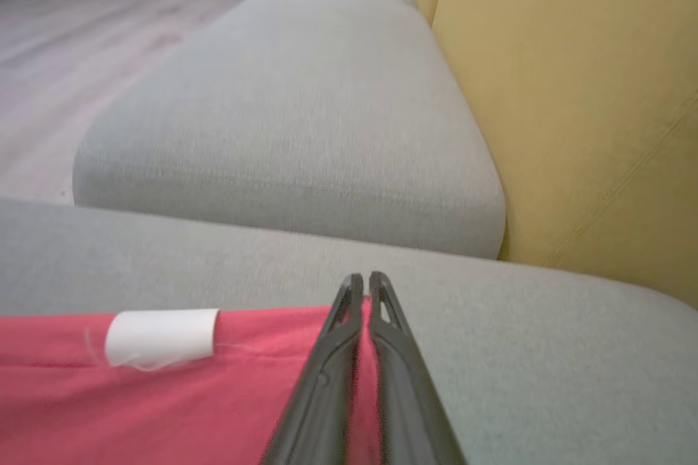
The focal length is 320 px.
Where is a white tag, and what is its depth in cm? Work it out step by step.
Position in the image: (161, 339)
Edges: (105, 342), (213, 339)
Apparent size = √((213 - 105)² + (342 - 339)²) = 108 px
Actual size ≈ 5.3 cm
Depth = focal length · actual size / apparent size = 320 · 5.3 / 108 = 15.7 cm
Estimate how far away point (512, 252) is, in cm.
43.8
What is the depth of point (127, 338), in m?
0.161
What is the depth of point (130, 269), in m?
0.208
